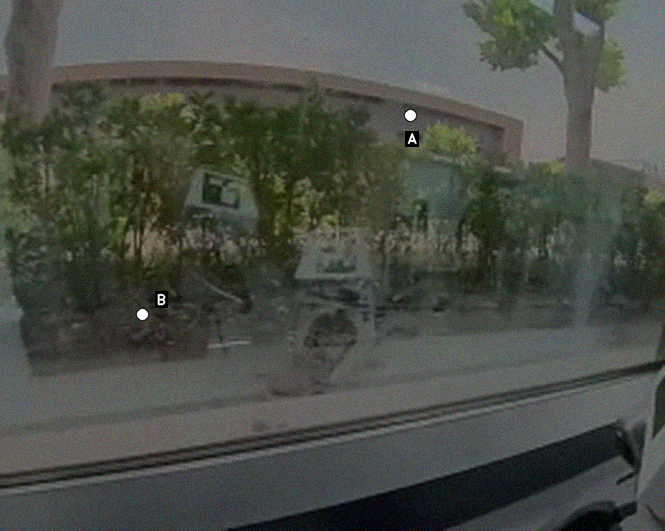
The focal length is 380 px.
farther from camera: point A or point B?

point A

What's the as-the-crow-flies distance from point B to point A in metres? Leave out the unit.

0.237

